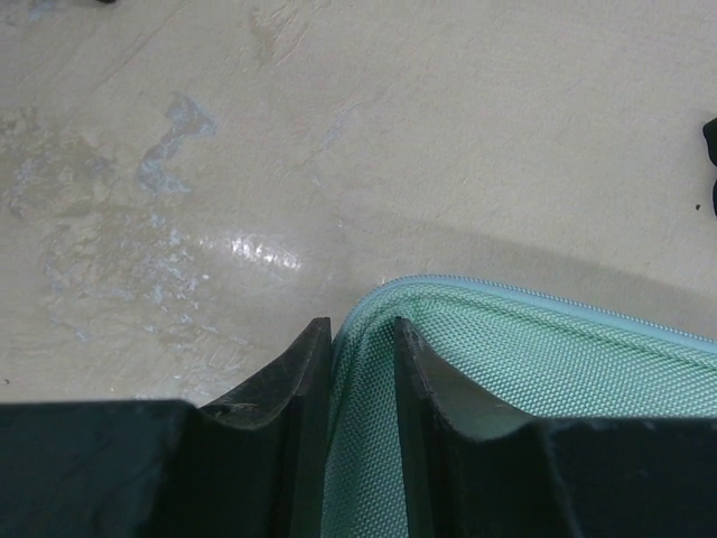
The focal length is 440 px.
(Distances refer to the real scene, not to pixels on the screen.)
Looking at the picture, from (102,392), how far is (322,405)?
7.18 inches

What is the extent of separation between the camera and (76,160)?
24.4 cm

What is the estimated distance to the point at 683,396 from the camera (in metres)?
0.15

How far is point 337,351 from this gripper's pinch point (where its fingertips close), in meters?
0.01

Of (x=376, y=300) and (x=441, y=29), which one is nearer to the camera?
(x=376, y=300)

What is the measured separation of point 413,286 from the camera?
0.532ft

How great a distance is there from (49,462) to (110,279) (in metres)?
0.24

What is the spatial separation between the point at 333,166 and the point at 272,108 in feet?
0.16

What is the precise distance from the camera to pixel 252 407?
0.07 meters

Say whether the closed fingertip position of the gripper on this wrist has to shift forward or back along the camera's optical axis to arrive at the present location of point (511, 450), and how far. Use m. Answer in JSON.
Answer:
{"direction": "back", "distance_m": 0.110}

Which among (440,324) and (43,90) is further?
(43,90)

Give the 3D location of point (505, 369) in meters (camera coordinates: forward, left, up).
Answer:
(0.158, -0.050, -0.033)

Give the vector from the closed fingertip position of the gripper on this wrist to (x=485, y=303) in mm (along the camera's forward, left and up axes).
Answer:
(12, -45, 8)

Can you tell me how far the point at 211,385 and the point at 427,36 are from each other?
0.22 meters

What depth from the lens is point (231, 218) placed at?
9.38 inches

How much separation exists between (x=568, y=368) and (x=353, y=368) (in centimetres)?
7.7

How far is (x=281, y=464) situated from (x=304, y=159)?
200 millimetres

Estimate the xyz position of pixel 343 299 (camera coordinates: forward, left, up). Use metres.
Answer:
(0.233, 0.013, -0.013)

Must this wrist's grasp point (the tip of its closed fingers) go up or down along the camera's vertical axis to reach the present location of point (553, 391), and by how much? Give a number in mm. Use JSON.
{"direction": "down", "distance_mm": 23}

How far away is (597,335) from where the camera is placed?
15.8cm

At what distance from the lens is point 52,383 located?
0.768 feet

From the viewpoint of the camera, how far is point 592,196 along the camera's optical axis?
0.23 metres

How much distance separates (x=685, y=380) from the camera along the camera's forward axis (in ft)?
0.51

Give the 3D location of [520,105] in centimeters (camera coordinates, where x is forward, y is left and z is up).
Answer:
(23.9, -8.3, 9.3)
